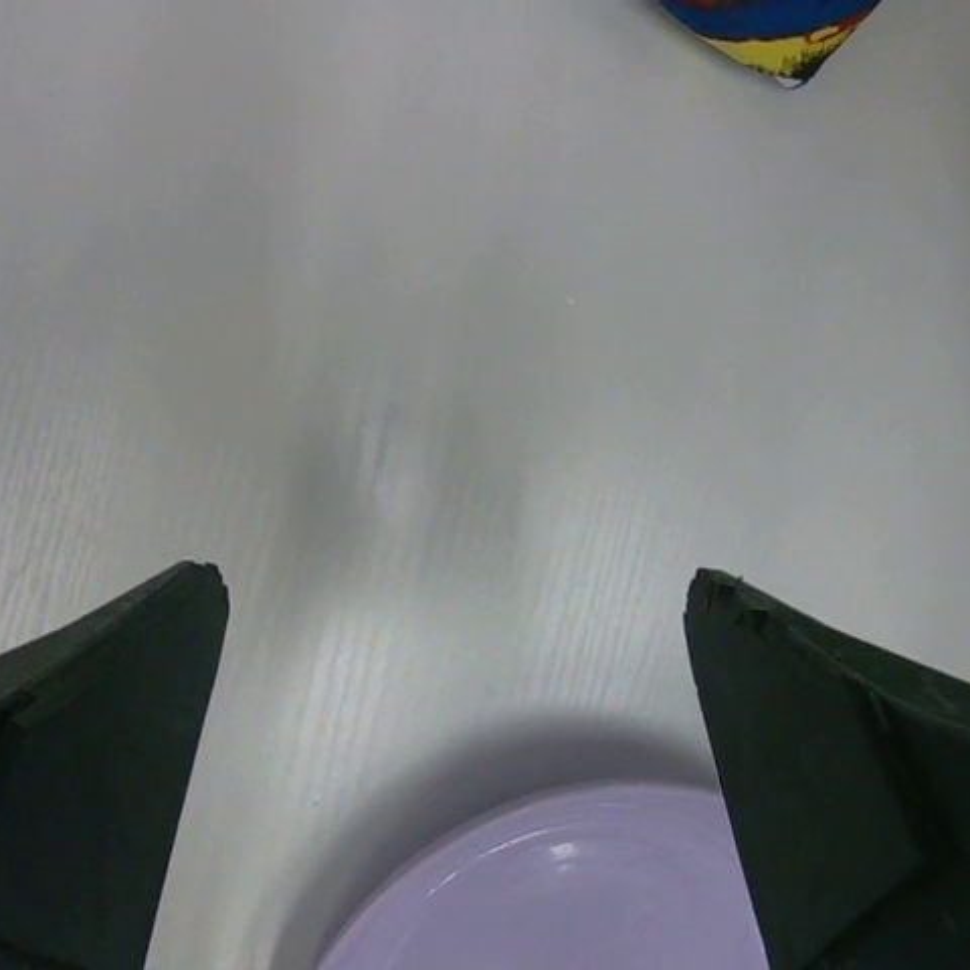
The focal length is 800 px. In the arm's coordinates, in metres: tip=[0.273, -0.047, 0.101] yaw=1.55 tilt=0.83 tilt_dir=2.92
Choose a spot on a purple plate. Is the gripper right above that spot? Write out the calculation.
Purple plate: pixel (570, 890)
Going straight down, the gripper lands at: (391, 530)
Offset right in the image ~ 0.056 m
Offset up in the image ~ -0.117 m
Image right, in the arm's axes = (cos(yaw), sin(yaw)) = (cos(1.55), sin(1.55)) = (0.021, 1.000)
Image up, in the arm's axes = (-sin(yaw), cos(yaw)) = (-1.000, 0.021)
Move = offset right * image right + offset up * image up = 0.056 * (0.021, 1.000) + (-0.117) * (-1.000, 0.021) = (0.118, 0.054) m
Goal = tip + move = (0.273, -0.047) + (0.118, 0.054) = (0.391, 0.007) m
Distance to move = sqrt(0.118**2 + 0.054**2) = 0.130 m
Lined up (within 0.02 m)? 0.130 >= 0.02, so no
